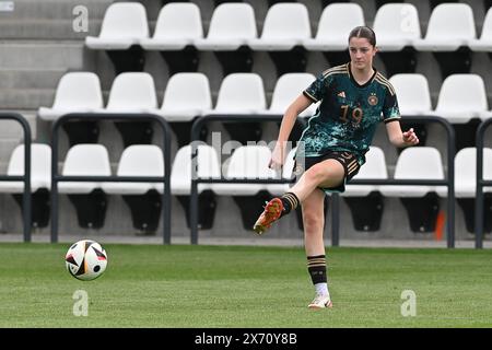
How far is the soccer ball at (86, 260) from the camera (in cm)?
1082.8
